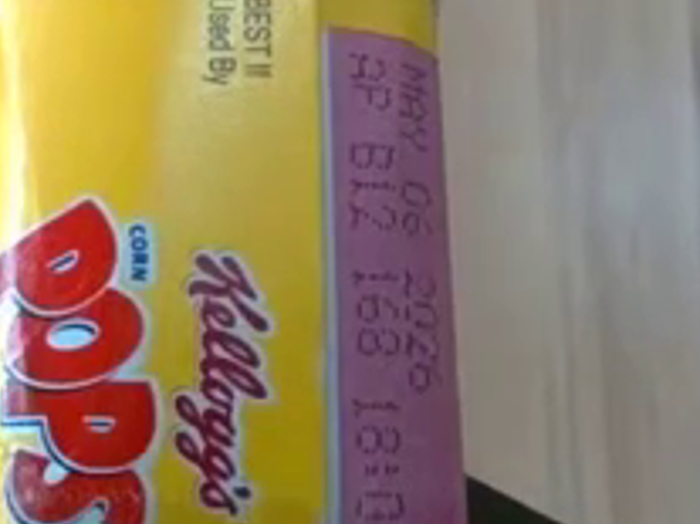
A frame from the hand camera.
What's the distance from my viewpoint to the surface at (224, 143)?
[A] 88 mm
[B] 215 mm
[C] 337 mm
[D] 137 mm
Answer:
[A]
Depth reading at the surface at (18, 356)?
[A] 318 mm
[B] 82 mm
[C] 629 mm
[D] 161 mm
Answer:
[B]
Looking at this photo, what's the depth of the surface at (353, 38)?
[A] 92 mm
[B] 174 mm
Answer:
[A]
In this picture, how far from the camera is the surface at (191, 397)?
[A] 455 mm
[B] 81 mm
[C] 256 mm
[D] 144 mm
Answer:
[B]
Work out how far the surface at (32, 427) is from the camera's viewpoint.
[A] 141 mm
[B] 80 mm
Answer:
[B]
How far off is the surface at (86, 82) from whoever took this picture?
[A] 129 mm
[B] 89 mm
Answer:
[B]
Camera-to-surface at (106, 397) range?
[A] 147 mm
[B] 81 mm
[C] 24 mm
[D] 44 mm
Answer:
[B]
